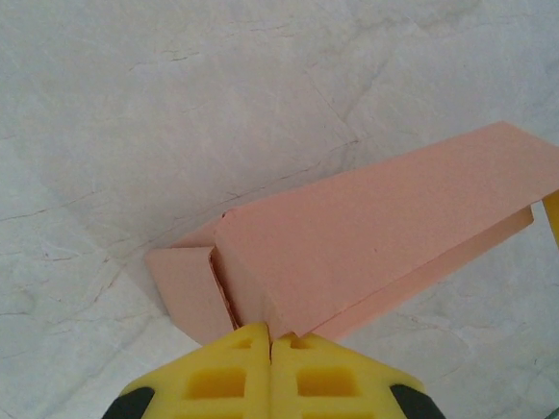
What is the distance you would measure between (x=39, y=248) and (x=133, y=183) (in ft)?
0.165

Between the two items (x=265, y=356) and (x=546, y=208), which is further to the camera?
(x=546, y=208)

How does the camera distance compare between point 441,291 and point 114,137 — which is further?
point 441,291

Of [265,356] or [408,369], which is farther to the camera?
[408,369]

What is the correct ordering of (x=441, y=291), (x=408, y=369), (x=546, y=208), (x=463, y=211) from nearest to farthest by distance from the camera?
(x=463, y=211) → (x=546, y=208) → (x=408, y=369) → (x=441, y=291)

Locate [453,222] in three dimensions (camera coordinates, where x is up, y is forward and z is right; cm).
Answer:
(-0.4, 11.3, 5.1)

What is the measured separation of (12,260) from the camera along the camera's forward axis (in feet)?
0.521

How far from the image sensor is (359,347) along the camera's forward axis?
0.256 m

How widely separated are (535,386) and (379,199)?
14.42 inches

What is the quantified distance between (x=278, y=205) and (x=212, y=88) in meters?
0.123

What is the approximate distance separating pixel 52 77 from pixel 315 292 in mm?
159

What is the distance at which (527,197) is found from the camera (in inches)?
4.96

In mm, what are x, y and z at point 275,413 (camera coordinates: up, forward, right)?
(-30, 56, -1)

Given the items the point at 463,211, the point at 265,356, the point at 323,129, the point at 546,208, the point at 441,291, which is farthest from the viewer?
the point at 441,291

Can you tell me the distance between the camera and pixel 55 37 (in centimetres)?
16.8

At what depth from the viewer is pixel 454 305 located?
12.07 inches

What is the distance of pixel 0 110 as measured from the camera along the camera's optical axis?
0.515ft

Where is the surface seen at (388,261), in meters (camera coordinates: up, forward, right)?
(-0.013, 0.099, 0.028)

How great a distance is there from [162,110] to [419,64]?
0.676 feet

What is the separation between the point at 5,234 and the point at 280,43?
179 mm

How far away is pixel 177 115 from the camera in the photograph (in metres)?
0.196

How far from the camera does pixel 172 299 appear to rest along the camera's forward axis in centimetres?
16.8

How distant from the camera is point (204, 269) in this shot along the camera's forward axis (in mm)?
116
